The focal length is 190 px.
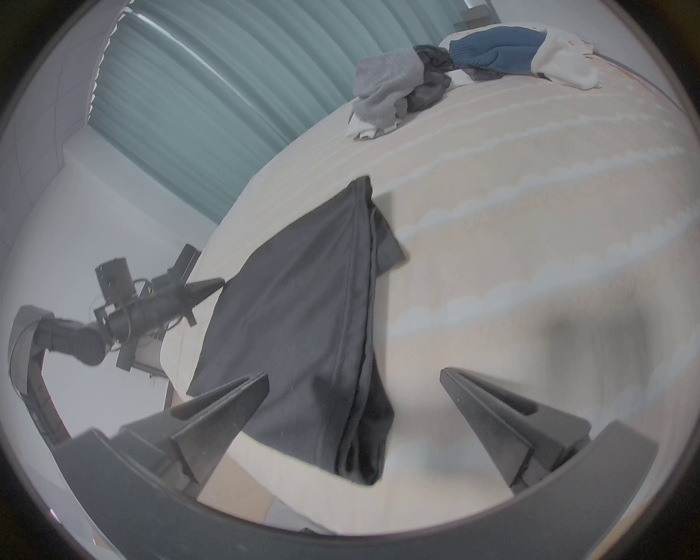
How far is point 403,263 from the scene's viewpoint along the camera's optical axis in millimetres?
137

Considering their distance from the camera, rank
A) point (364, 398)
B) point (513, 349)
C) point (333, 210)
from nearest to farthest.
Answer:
point (513, 349) < point (364, 398) < point (333, 210)

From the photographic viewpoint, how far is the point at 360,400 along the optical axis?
0.099 metres

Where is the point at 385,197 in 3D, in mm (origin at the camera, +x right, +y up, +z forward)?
(37, 87, 187)

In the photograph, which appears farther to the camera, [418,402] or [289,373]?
[289,373]

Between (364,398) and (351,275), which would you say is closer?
(364,398)

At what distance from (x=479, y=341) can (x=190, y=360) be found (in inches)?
19.80

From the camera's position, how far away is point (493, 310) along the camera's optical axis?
8.8cm

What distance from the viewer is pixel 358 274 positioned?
0.135 metres

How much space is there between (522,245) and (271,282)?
0.211 metres

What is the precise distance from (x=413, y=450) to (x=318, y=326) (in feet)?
0.322

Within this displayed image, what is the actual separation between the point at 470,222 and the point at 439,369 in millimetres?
102

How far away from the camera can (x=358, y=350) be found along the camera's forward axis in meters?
0.111

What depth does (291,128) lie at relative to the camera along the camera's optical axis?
48.46 inches

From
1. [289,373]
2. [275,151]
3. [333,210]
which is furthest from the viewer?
[275,151]

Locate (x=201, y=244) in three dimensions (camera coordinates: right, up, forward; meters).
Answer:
(-1.902, 0.467, 2.028)

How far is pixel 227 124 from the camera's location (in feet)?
3.728

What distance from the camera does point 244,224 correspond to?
0.533 meters

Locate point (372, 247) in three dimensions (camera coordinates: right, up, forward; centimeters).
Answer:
(1.8, 2.6, 14.4)

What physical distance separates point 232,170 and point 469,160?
7.054ft

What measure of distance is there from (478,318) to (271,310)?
16.5 centimetres

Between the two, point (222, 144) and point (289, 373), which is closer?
point (289, 373)

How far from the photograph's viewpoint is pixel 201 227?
203.4cm
